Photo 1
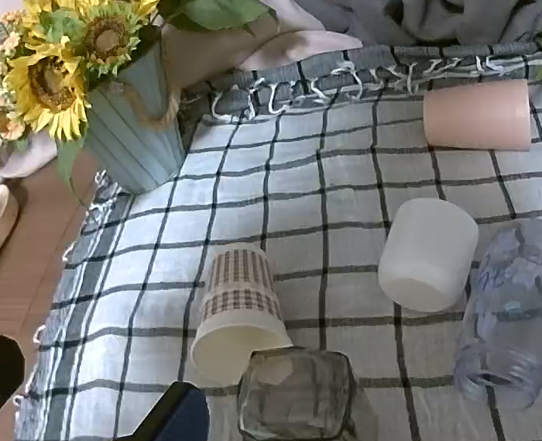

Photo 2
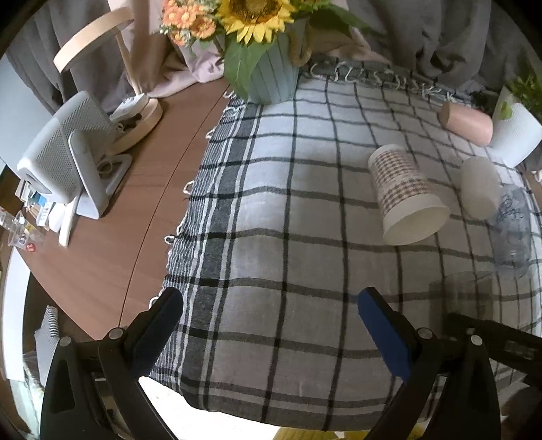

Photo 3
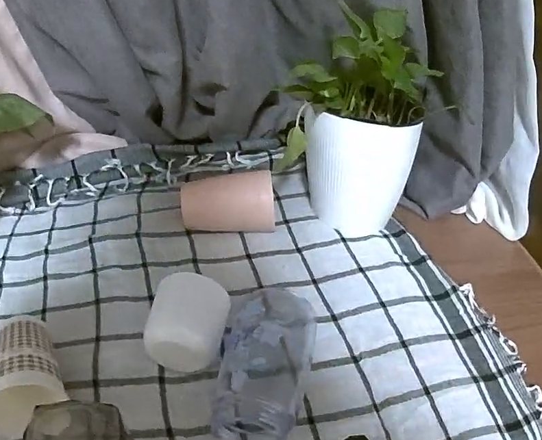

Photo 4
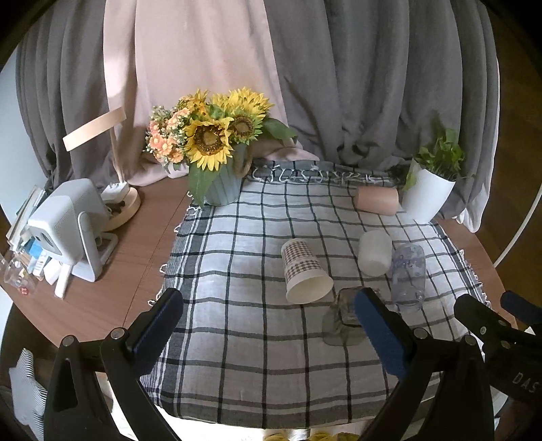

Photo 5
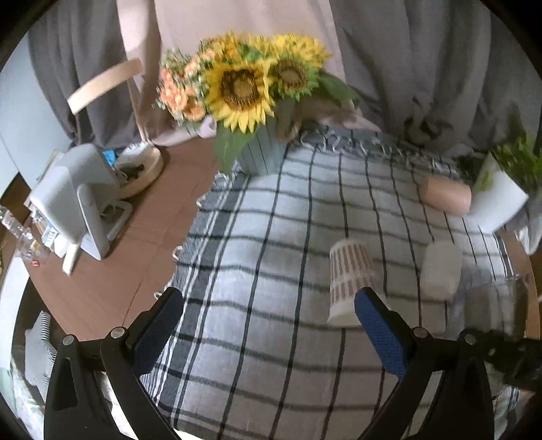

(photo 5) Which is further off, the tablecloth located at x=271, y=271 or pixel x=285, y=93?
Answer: the tablecloth located at x=271, y=271
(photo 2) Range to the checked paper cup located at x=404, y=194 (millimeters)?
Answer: 161 mm
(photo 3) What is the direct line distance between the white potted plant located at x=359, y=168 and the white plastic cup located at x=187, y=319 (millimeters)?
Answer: 261 mm
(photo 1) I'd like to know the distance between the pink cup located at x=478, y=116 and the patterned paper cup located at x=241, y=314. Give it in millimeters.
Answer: 293 mm
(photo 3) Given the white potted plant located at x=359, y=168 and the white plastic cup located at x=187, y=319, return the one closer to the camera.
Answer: the white plastic cup
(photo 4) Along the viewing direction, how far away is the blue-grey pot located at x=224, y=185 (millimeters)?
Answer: 462 mm
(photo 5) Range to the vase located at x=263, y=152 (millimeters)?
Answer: 355 mm
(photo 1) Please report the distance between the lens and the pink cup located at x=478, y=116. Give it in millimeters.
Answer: 424 mm
